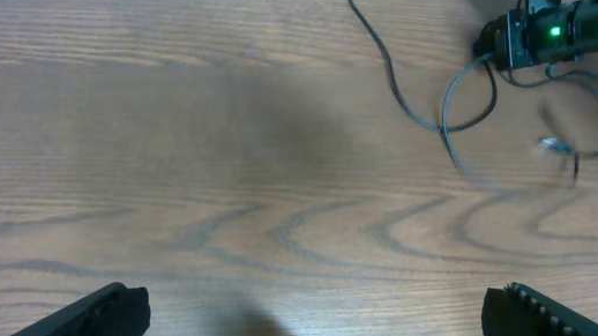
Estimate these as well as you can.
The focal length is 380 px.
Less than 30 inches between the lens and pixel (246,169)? yes
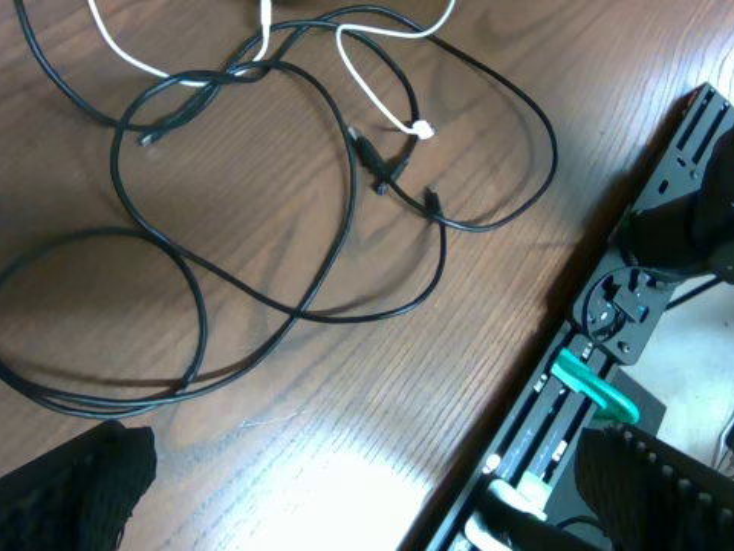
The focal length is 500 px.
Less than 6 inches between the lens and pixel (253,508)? no
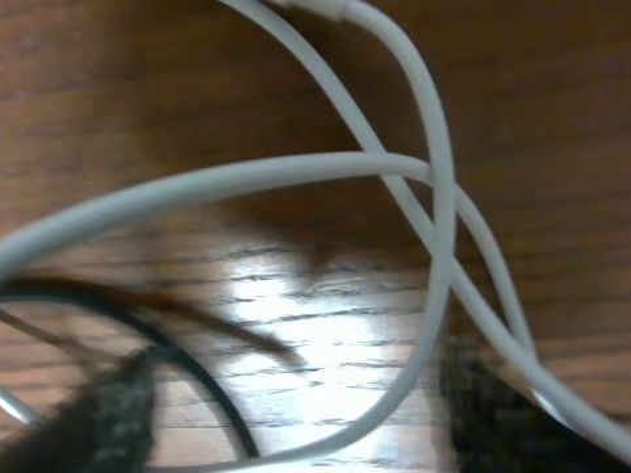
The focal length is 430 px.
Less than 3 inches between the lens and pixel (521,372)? no
